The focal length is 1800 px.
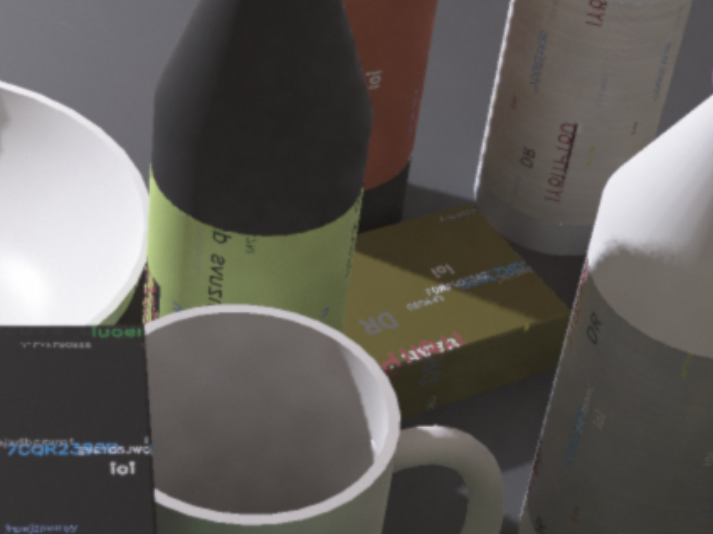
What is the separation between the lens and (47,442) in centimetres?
34.3

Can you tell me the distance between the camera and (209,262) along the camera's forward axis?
0.495 m

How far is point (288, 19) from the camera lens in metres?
0.458

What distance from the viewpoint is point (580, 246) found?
2.227 ft

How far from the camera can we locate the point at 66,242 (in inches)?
24.53

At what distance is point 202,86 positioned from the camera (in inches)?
18.49

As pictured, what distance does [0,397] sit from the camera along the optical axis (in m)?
0.351
